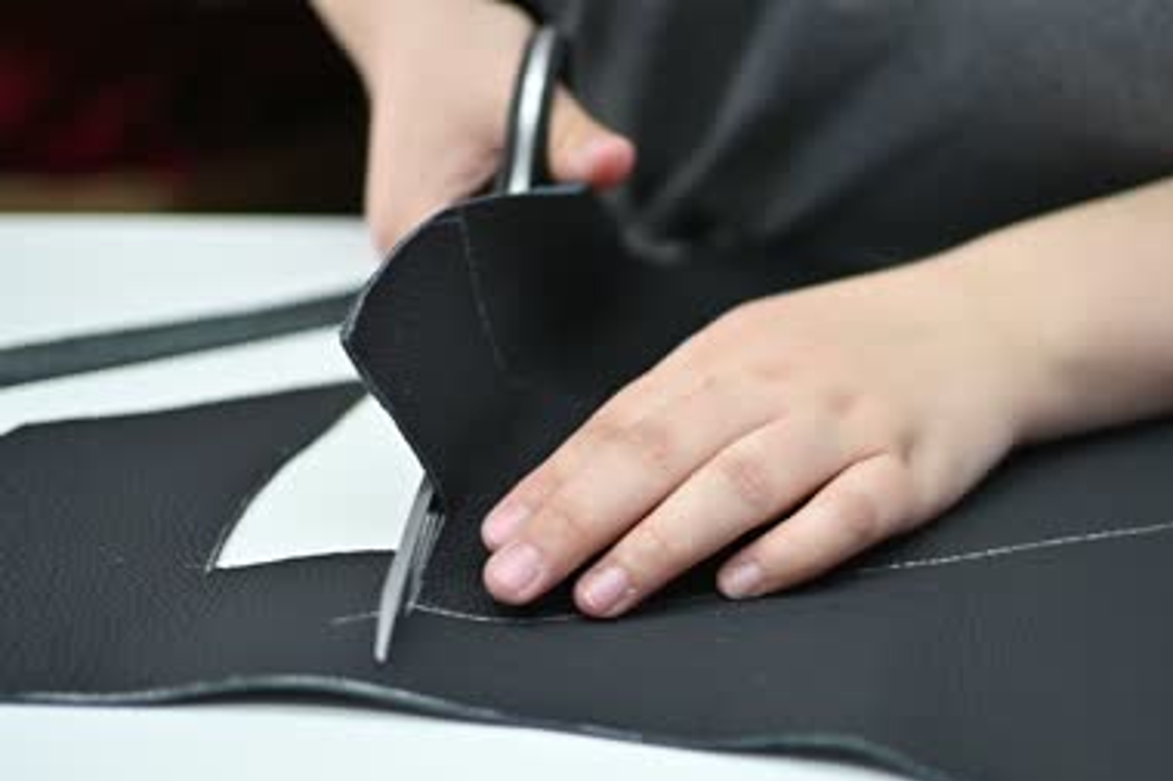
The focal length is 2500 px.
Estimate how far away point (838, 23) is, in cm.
69.3
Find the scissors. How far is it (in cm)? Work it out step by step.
Pixel: (507, 180)
Edge pixels: (378, 662), (551, 32)
Span in pixels = √((551 - 378)² + (662 - 32)²) = 653 px
Real span ≈ 18.0 cm
Depth = focal length × real span / span in pixels = 2500 × 18.0 / 653 = 68.9 cm
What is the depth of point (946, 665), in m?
0.517
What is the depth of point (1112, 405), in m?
0.629
